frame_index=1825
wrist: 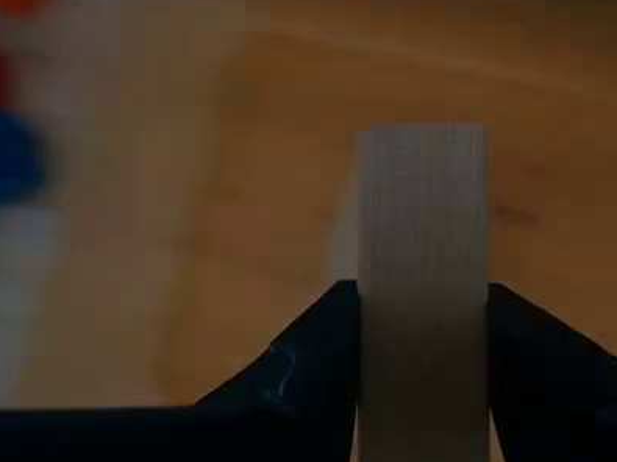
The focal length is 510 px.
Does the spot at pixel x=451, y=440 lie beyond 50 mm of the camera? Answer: Yes.
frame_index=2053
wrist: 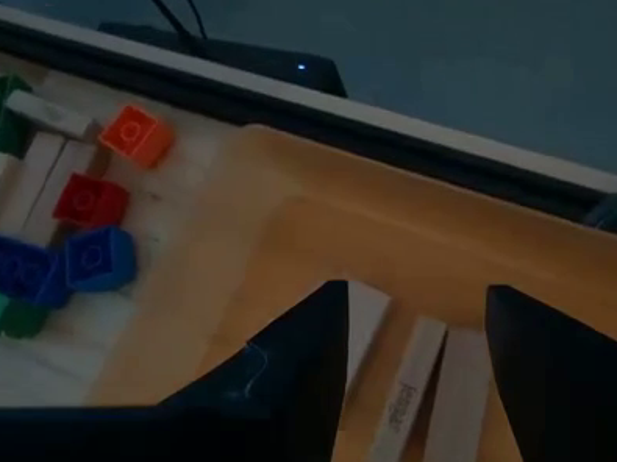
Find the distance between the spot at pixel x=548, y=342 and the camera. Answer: Estimated at 73 mm.
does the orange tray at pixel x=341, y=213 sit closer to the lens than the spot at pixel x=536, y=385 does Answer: No.
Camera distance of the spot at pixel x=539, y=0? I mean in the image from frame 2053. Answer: It's about 1256 mm away.
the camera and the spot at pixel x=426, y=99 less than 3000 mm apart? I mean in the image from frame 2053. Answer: Yes.
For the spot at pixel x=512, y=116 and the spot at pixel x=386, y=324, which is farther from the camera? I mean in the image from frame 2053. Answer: I'd go with the spot at pixel x=512, y=116.
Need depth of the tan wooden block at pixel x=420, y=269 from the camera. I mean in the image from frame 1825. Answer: It's roughly 94 mm from the lens.
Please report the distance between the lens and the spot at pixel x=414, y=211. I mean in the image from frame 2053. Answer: It's 281 mm away.
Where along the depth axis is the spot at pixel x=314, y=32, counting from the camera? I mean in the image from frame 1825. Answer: That's 212 mm.
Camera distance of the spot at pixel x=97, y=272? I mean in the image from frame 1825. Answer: Depth: 238 mm.
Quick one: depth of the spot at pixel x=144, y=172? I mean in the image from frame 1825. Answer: The camera is 233 mm from the spot at pixel x=144, y=172.
